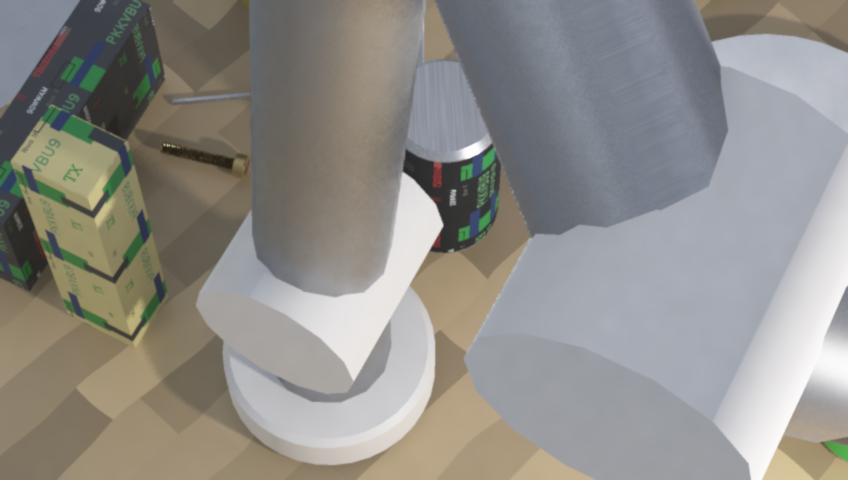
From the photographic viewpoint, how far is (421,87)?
44.32 inches

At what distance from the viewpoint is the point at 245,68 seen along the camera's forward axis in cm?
127.4

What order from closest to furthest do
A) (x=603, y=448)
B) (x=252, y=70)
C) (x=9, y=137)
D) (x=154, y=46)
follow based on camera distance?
(x=603, y=448), (x=252, y=70), (x=9, y=137), (x=154, y=46)

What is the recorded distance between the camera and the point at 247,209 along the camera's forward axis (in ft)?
4.03

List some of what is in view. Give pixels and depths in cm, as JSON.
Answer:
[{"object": "bolt", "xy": [209, 158], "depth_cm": 123.3}]

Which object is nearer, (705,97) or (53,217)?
(705,97)

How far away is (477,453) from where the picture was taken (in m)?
1.16

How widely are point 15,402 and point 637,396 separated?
68.4 centimetres

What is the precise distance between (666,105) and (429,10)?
73.8cm

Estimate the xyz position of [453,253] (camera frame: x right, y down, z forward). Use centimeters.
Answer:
(1.8, 0.8, 121.6)

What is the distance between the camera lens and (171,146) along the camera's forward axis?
1236 mm

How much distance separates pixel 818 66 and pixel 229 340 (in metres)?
0.43

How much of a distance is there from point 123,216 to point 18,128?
119mm

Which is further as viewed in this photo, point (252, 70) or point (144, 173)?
point (144, 173)

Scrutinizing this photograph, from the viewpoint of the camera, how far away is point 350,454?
1140mm

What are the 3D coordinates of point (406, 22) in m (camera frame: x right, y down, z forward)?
(-0.007, -0.085, 0.788)

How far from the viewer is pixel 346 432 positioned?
1127 mm

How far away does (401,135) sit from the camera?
88.6 centimetres
